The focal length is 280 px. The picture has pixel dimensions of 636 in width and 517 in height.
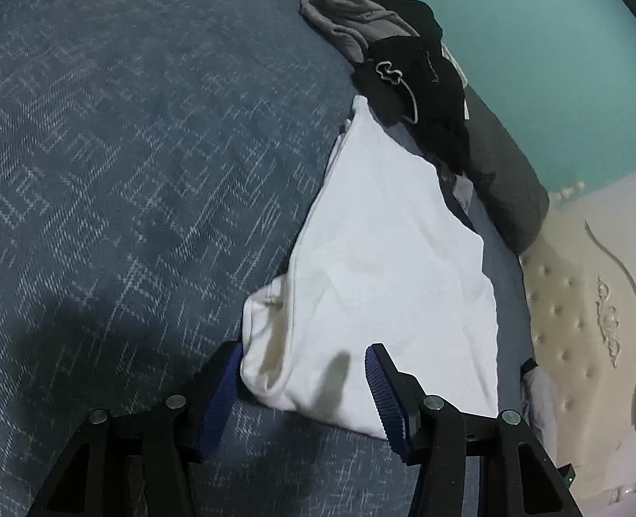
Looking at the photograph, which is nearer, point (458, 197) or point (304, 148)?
point (304, 148)

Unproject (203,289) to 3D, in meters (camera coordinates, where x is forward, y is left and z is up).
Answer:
(0.113, 0.049, -0.013)

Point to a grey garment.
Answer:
[348, 14]

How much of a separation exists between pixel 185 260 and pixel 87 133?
0.263 ft

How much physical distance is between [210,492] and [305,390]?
2.68 inches

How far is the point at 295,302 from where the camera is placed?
0.132 meters

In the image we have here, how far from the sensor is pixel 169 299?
0.100 metres

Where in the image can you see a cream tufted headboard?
[584, 308]

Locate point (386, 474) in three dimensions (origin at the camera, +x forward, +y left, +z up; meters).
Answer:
(0.163, -0.055, -0.161)

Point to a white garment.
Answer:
(384, 263)

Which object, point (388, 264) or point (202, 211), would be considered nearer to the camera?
point (202, 211)

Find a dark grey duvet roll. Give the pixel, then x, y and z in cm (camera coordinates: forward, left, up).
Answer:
(511, 177), at (81.6, -70.0, 30.1)

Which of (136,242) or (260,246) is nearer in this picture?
(136,242)

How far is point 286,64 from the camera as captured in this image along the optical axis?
236 millimetres

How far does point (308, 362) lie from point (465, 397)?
0.249 m

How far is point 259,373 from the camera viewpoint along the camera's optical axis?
11.0 cm

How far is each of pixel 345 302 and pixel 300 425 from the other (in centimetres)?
7.6

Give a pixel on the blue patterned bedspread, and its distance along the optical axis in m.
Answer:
(99, 168), 0.090 m

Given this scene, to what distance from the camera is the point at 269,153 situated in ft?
0.561

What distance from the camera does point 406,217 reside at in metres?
0.262

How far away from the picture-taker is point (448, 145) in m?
0.493

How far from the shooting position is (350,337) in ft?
0.523
